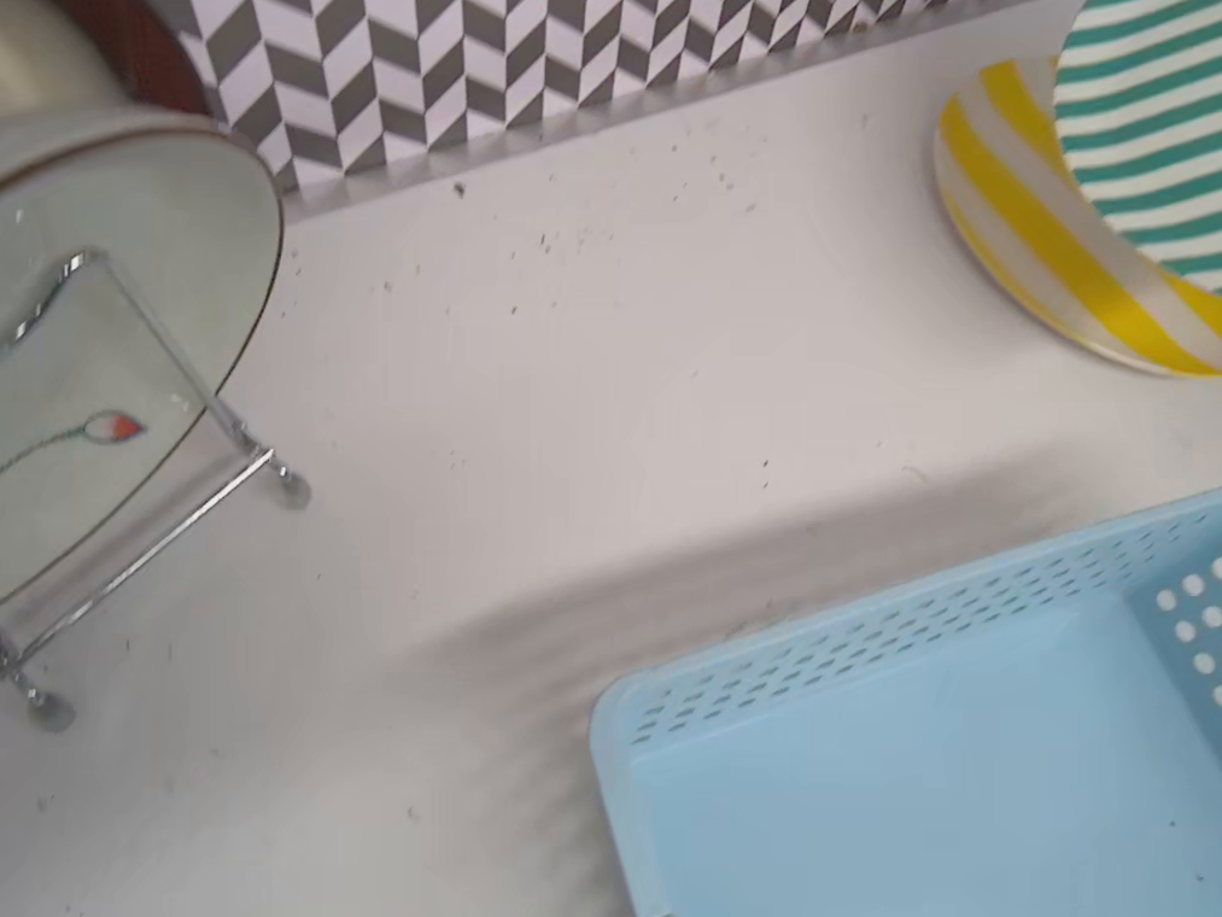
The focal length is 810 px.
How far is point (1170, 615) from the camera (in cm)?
36.8
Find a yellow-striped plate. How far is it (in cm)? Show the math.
Pixel: (1047, 245)
Edge pixels: (955, 97), (1214, 375)
Apparent size = √((1214 − 955)² + (375 − 97)²) = 380 px
True size ≈ 22.8 cm
Distance from the camera = focal length × true size ÷ apparent size = 810 × 22.8 ÷ 380 = 48.6 cm
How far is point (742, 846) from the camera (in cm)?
32.3
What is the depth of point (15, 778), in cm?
30.1
